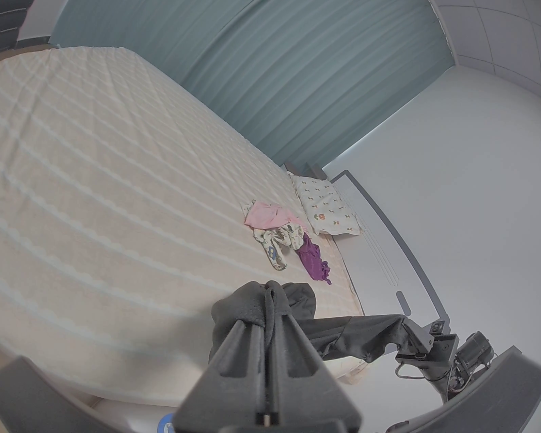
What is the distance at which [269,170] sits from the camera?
4.073 feet

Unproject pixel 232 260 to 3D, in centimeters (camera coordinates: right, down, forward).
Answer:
(-10.3, 11.9, 46.1)

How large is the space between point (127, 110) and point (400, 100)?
7.532ft

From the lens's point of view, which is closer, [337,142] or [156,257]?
[156,257]

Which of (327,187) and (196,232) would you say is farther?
(327,187)

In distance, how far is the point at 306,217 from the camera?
118.7cm

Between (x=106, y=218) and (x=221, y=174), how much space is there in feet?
1.57

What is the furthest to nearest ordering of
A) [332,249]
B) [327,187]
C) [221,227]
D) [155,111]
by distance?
[327,187] > [332,249] > [155,111] > [221,227]

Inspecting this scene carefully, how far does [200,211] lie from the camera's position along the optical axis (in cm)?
47.7

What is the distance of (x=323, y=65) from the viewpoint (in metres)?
1.22

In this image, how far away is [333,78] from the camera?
1.30 meters

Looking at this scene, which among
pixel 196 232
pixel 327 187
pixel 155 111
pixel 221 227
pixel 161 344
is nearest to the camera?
pixel 161 344

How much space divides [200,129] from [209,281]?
0.74 meters

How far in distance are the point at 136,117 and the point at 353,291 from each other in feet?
4.63

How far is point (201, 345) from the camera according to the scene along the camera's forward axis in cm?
26.3

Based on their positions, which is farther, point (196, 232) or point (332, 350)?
point (196, 232)

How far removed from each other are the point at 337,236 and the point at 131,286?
52.82 inches

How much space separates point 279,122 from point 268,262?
1434mm

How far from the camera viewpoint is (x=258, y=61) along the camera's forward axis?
1163 millimetres

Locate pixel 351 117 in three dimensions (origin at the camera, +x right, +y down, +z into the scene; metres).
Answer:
(0.835, -1.010, 1.575)

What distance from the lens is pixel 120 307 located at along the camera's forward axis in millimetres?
201

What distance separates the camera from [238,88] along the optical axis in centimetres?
130.1

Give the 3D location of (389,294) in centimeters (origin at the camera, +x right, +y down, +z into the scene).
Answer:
(70.7, 46.0, 87.6)
